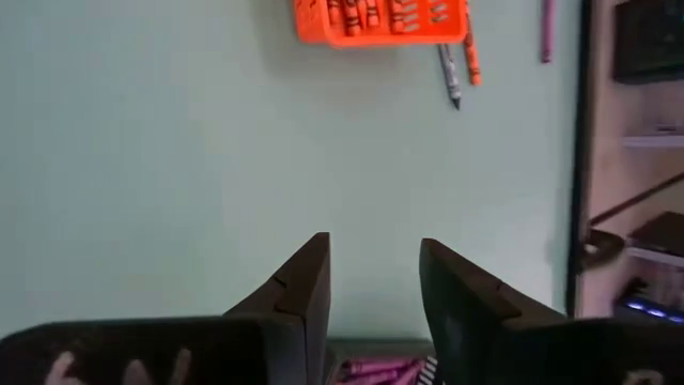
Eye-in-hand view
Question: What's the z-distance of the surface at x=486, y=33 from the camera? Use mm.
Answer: Somewhere near 325 mm.

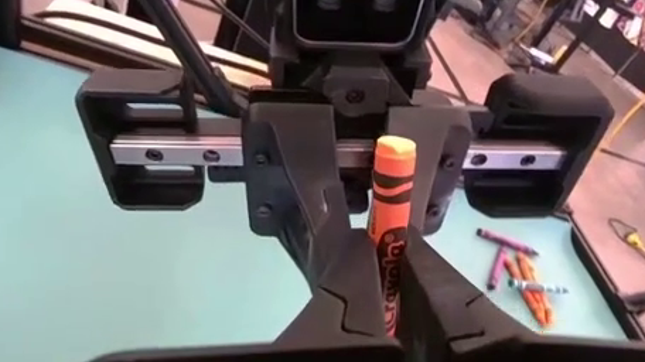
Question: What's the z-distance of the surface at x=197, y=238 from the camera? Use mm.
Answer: Somewhere near 385 mm.

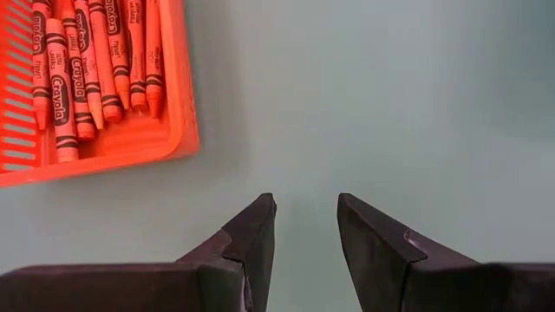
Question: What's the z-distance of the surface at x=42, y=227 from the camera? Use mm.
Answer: Somewhere near 150 mm.

